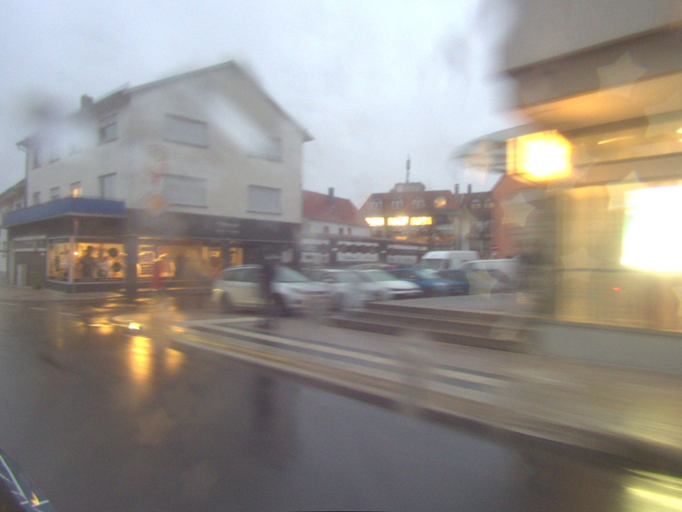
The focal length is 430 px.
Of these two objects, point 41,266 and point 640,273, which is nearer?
point 640,273

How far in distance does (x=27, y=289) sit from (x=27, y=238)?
15.8 ft

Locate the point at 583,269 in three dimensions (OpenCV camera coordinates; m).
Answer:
(3.79, 0.21, 6.61)

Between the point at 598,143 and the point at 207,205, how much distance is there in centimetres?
2114

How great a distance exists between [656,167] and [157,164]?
21991 millimetres

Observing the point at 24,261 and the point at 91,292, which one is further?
the point at 24,261

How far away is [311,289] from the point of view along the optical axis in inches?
481

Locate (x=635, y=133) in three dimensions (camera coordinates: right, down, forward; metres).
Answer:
(4.96, -2.00, 7.14)

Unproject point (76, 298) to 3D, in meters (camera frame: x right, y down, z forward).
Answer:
(-12.70, 1.98, 20.50)

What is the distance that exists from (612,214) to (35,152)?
3665 cm

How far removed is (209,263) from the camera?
26233 millimetres

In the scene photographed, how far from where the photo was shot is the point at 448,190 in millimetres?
74881

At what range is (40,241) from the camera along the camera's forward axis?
24.7 metres

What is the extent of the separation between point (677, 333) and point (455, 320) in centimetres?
350

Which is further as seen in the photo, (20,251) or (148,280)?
(20,251)

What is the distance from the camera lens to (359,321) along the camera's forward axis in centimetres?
959

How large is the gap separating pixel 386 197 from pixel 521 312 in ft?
239

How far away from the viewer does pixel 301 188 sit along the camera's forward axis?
1118 inches

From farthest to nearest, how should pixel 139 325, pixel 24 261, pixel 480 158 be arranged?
1. pixel 24 261
2. pixel 139 325
3. pixel 480 158

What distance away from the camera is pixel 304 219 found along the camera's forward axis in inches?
1245

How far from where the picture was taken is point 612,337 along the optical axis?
6.29 metres

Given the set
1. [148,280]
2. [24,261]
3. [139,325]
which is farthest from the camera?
[24,261]

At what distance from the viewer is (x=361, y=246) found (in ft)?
132
